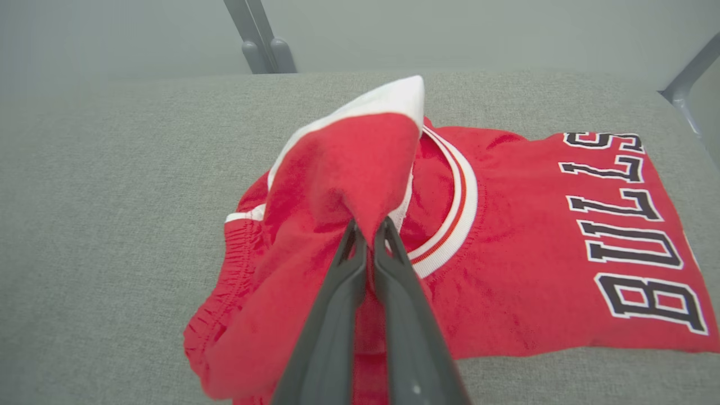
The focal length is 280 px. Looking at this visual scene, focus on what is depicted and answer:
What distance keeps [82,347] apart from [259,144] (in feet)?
0.699

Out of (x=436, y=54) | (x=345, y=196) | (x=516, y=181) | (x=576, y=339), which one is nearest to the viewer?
(x=345, y=196)

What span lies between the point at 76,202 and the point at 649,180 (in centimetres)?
49.7

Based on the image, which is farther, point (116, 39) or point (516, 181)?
point (116, 39)

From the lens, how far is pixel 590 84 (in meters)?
0.300

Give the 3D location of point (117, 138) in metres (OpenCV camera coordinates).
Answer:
(-0.273, -0.072, 0.304)

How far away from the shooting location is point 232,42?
62.5 cm

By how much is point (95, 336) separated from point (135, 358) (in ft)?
0.136

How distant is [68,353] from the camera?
0.640 feet

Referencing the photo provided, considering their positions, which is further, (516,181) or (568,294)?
(516,181)

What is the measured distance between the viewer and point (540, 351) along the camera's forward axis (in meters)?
0.157

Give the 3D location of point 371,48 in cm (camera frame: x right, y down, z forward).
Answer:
(2.6, -34.1, 61.1)

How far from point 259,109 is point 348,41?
398mm

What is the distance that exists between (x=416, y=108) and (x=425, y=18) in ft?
1.800

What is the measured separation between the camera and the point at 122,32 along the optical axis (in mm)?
610

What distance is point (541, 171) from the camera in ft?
0.664

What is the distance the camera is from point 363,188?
0.098 metres

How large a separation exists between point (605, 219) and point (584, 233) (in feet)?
0.073

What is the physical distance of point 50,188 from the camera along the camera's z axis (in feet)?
0.905

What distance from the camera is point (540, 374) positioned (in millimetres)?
166

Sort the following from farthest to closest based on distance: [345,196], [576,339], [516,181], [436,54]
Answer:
[436,54], [516,181], [576,339], [345,196]

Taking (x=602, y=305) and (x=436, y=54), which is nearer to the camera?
(x=602, y=305)

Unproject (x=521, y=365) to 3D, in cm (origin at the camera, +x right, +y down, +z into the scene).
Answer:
(10.0, 10.2, 16.9)
